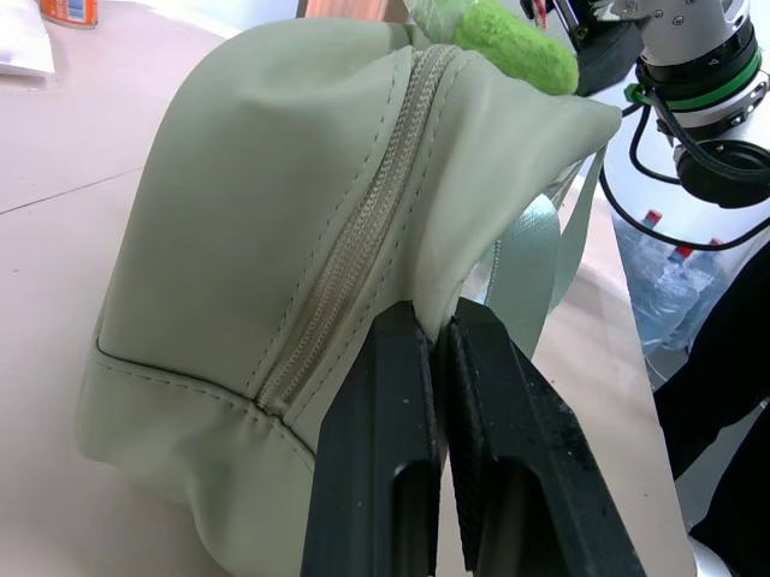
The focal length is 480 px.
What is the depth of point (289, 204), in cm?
10.1
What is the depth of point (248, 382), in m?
0.110
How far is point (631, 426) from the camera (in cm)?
28.2
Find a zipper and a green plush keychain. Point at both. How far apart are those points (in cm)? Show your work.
Zipper: pixel (343, 277), depth: about 10.1 cm
Green plush keychain: pixel (483, 27), depth: about 12.0 cm
Difference across the image: about 7.3 cm
Depth difference = 12.0 - 10.1 = 1.9 cm
Distance = sqrt(difference across the image^2 + depth difference^2) = sqrt(7.3^2 + 1.9^2) = 7.5 cm
